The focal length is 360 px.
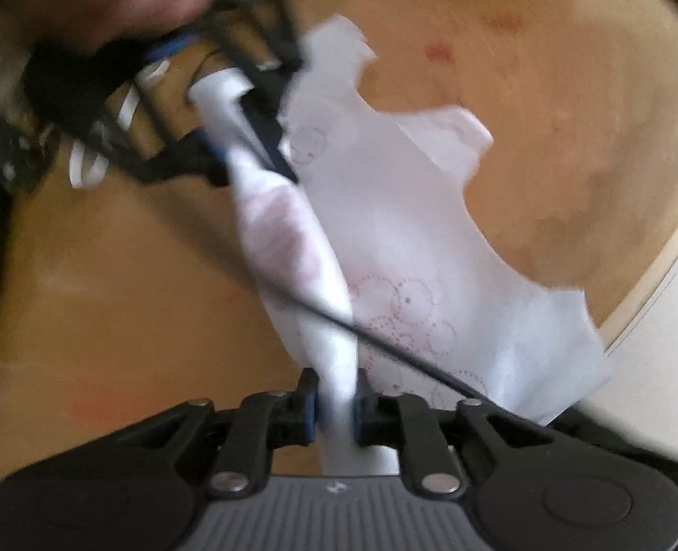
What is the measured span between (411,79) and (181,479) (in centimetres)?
24.8

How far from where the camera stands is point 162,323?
21.8 centimetres

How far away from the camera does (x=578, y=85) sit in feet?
0.606

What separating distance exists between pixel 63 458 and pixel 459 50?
297 mm

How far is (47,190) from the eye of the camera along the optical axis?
313mm

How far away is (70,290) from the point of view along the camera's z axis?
0.845 feet

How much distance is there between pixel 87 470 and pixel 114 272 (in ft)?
0.761

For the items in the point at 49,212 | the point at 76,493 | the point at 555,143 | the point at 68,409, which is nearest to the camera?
the point at 76,493

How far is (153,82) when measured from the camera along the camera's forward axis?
29.1 centimetres

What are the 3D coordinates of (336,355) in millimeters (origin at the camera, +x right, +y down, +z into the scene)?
(-1, 29, 126)

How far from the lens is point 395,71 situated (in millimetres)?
221

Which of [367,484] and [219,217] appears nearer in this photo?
[367,484]

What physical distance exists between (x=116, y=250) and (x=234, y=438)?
0.239 metres

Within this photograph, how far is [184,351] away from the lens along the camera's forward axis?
21.0 cm

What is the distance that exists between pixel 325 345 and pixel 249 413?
0.153 feet

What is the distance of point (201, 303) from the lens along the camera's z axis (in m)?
0.217

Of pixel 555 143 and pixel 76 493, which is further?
pixel 555 143

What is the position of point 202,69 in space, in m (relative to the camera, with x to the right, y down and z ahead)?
(-0.124, -0.192, 0.275)

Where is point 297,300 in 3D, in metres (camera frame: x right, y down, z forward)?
(-0.015, 0.009, 0.130)

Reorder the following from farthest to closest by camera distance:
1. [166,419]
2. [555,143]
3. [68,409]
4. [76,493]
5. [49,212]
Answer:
1. [49,212]
2. [68,409]
3. [555,143]
4. [166,419]
5. [76,493]

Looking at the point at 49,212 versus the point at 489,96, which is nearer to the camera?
the point at 489,96

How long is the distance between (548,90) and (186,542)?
27.8cm

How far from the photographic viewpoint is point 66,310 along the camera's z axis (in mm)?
254
